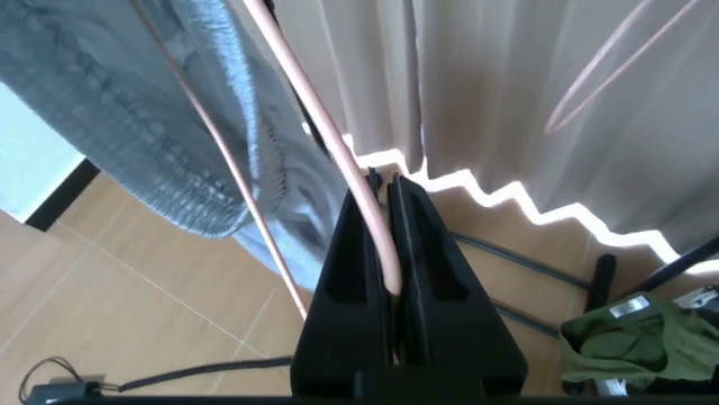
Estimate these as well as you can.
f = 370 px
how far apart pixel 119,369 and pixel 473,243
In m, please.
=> about 1.178 m
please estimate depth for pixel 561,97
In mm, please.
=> about 765 mm
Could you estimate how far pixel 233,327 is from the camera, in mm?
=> about 1144 mm
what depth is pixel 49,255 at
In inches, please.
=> about 55.6 in
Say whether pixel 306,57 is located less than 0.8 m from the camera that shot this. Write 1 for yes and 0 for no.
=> 0
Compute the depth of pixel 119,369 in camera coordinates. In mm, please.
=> about 1169 mm
